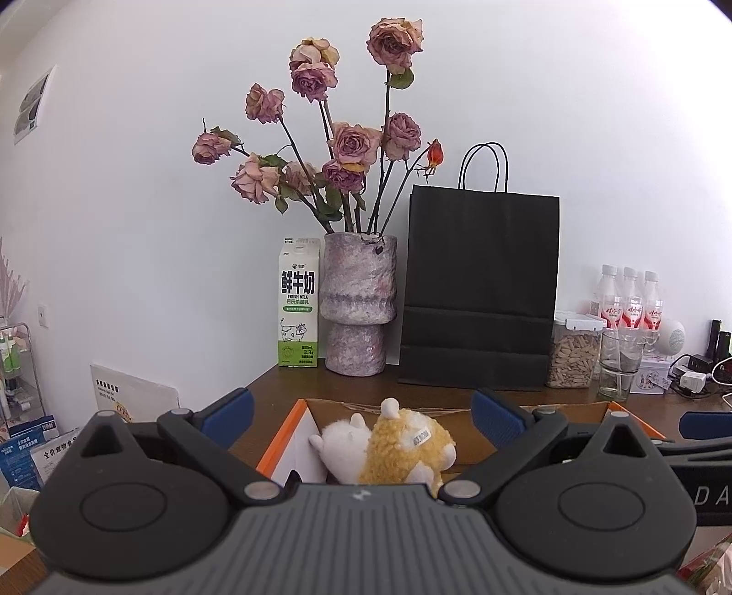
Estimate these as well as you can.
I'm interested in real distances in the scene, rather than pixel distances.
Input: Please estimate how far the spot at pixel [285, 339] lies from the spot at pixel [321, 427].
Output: 31.9 cm
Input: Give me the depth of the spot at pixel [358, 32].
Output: 59.9 cm
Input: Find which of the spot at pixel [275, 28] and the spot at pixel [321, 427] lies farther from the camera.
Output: the spot at pixel [275, 28]
